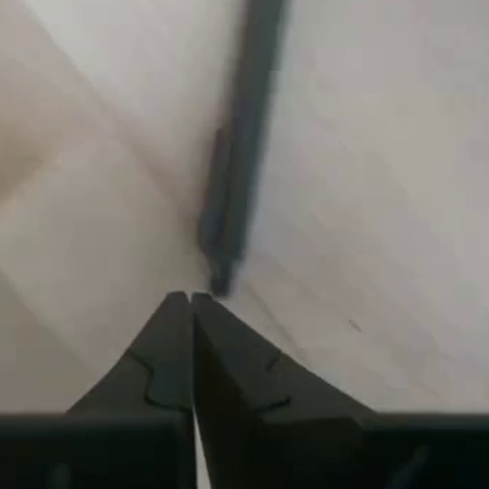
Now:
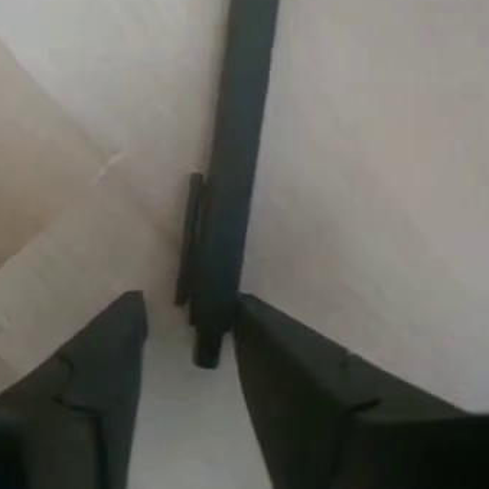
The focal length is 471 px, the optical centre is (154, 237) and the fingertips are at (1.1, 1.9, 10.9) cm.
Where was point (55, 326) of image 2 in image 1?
[59, 252]
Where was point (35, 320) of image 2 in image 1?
[40, 246]
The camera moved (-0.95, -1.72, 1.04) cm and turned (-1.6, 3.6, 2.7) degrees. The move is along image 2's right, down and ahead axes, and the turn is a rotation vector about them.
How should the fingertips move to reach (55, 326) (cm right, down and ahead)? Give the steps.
Same point in image 1: (59, 252)
Lens distortion: small
With the camera's turn undone = (59, 252) rotated by (1.6, -3.6, -2.7) degrees = (28, 244)
Disparity in y = 244 - 326 = -82 px
Pixels from centre = 244 - 237 = 7 px
Depth = (focal length · move down - pixels from centre · move ahead) / disparity = (471 · (-1.72) - 7 · 1.04) / (-82) = (-810.12 - 7.28) / (-82) = -817.4 / (-82) = 10.0 cm
Right of the camera = (x - centre x) · depth / focal length = (55 - 154) · 10.0 / 471 = -2.1 cm
Down from the camera = (y - centre y) · depth / focal length = (326 - 237) · 10.0 / 471 = 1.9 cm
From the fingertips = (right, down, depth) - fingertips = (-2.1, 1.9, 10.0) - (1.1, 1.9, 10.9) = (-3.2, 0.0, -0.9) cm
If I closed now, would that point be between the fingertips? maybe
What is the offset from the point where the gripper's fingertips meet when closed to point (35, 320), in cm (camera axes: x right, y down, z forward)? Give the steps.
Same point in image 1: (40, 246)
Lens distortion: small
With the camera's turn undone = (40, 246) rotated by (1.6, -3.6, -2.7) degrees = (8, 239)
Disparity in y = 239 - 320 = -81 px
Pixels from centre = 239 - 237 = 2 px
Depth = (focal length · move down - pixels from centre · move ahead) / disparity = (471 · (-1.72) - 2 · 1.04) / (-81) = (-810.12 - 2.08) / (-81) = -812.2 / (-81) = 10.0 cm
Right of the camera = (x - centre x) · depth / focal length = (35 - 154) · 10.0 / 471 = -2.5 cm
Down from the camera = (y - centre y) · depth / focal length = (320 - 237) · 10.0 / 471 = 1.8 cm
From the fingertips = (right, down, depth) - fingertips = (-2.5, 1.8, 10.0) - (1.1, 1.9, 10.9) = (-3.6, -0.1, -0.9) cm
If I closed now, would that point be between the fingertips? maybe
